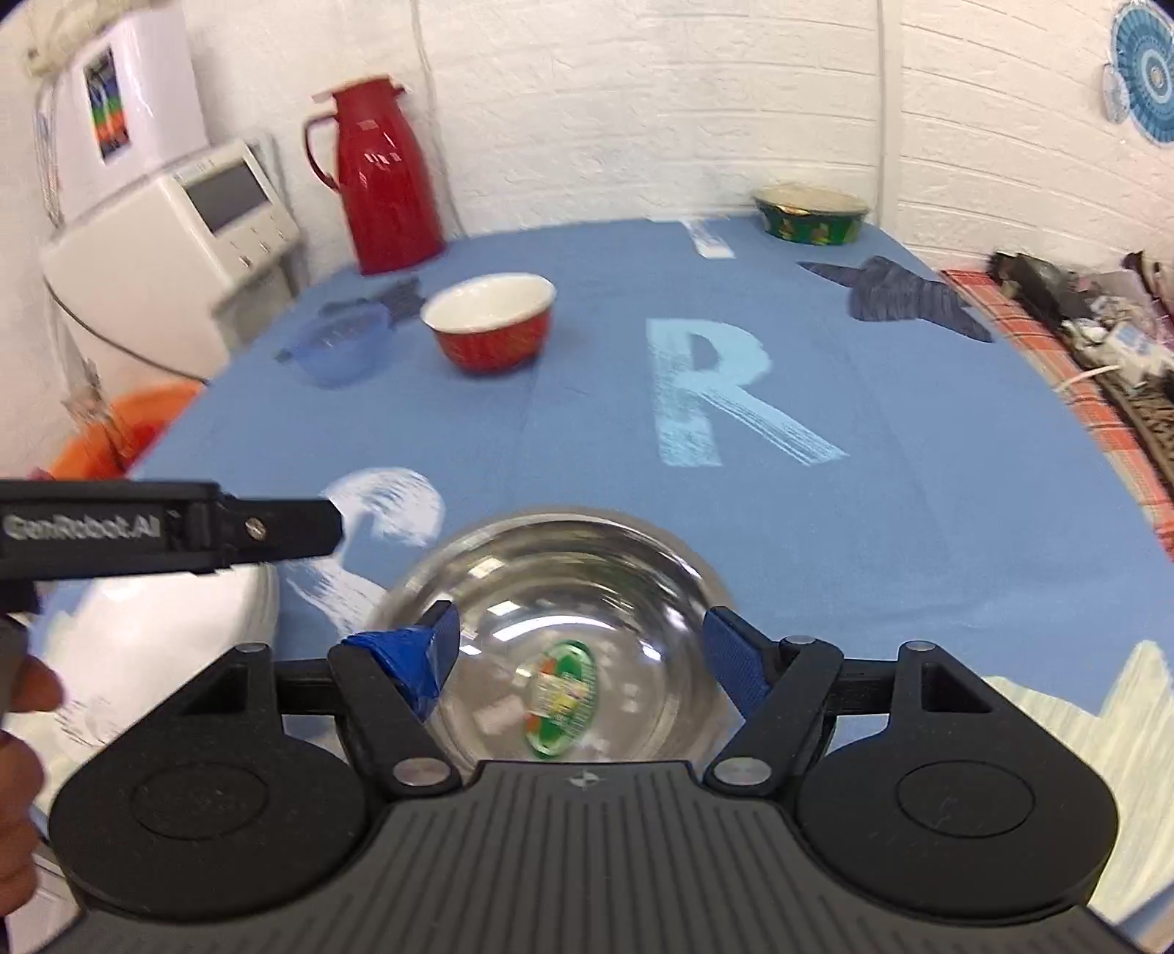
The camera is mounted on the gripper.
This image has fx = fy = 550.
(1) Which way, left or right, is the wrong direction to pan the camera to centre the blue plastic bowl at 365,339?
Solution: Right.
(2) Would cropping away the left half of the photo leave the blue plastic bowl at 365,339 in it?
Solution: No.
